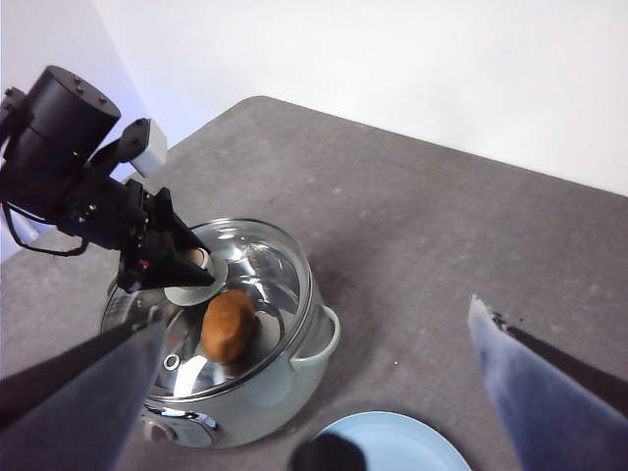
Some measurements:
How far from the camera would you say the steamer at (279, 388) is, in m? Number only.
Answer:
0.46
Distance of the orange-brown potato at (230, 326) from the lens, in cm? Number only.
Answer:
51
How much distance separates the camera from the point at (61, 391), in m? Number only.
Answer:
0.08
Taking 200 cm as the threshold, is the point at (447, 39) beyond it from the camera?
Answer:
no
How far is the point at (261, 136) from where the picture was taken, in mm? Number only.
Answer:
964
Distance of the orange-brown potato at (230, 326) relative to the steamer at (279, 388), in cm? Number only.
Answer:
10
